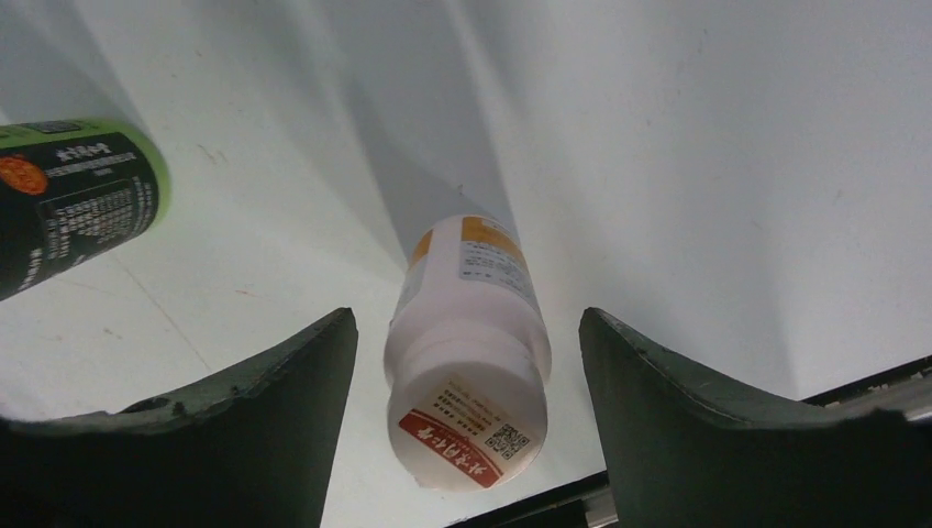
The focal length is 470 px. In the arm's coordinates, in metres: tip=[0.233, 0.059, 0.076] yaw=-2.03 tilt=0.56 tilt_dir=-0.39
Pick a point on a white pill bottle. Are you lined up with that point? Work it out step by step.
White pill bottle: pixel (467, 345)
Going straight down, the gripper lands at: (468, 320)
Gap right in the image: about 0.002 m
Gap up in the image: about 0.012 m (as if seen from straight overhead; perspective puts the point's pixel below the landing spot)
Image right, in the arm's axes = (cos(yaw), sin(yaw)) = (cos(-2.03), sin(-2.03)) = (-0.443, -0.896)
Image up, in the arm's axes = (-sin(yaw), cos(yaw)) = (0.896, -0.443)
Move = gap right * image right + gap up * image up = 0.002 * (-0.443, -0.896) + 0.012 * (0.896, -0.443) = (0.010, -0.007) m
New position = tip + move = (0.233, 0.059) + (0.010, -0.007) = (0.243, 0.052) m
Distance to move = sqrt(0.010^2 + (-0.007)^2) = 0.012 m
Lined up (within 0.02 m)? 0.012 < 0.02, so yes
